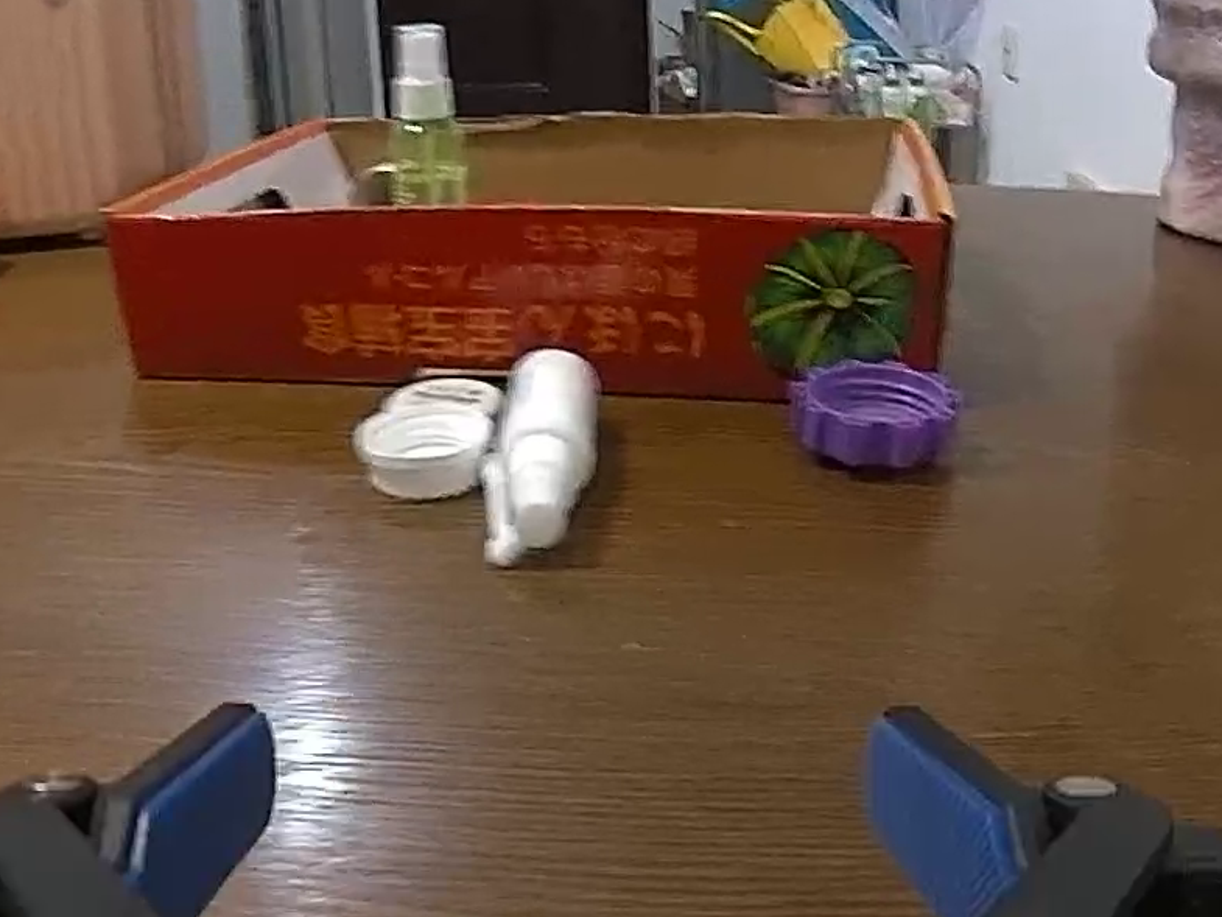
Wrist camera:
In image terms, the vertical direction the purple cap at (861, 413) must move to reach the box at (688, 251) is up.
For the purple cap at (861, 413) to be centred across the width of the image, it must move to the left.
